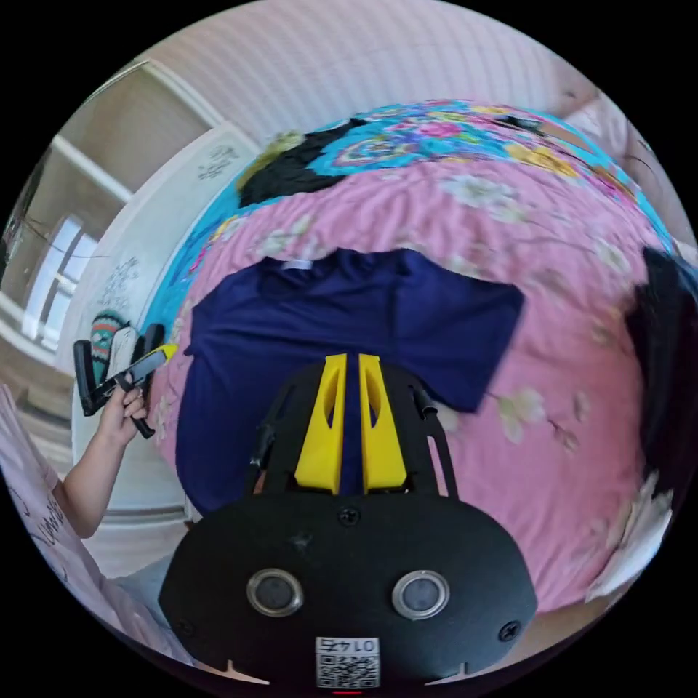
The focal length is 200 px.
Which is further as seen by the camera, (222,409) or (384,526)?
(222,409)

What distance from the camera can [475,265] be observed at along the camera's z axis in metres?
0.219

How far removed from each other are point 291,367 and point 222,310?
0.808 feet

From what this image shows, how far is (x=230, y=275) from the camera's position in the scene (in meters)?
0.409

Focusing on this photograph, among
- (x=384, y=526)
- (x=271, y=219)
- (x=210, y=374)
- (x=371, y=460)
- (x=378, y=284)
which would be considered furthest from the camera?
(x=271, y=219)

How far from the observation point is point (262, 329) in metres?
0.323

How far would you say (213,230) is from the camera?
70.7cm

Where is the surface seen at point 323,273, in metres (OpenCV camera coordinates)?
(-0.041, -0.136, 0.315)

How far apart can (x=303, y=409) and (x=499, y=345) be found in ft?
0.688

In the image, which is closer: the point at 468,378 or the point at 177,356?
the point at 468,378

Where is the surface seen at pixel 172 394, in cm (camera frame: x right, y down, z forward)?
(-45.2, 9.7, 40.4)

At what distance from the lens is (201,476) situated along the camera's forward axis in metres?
0.296

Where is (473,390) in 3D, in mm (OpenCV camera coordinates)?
(126, 34, 181)

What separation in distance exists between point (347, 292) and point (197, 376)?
1.148 ft

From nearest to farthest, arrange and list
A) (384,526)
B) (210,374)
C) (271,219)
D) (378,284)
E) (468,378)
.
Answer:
(384,526) → (468,378) → (378,284) → (210,374) → (271,219)

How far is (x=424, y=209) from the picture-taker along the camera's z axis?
0.866 feet

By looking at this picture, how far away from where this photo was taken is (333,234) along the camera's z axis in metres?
0.329

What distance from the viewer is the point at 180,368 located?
16.57 inches

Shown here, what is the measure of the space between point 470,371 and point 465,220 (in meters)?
0.227

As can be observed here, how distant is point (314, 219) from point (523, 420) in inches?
18.60

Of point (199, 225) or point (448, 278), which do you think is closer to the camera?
point (448, 278)

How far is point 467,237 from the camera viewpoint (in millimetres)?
229
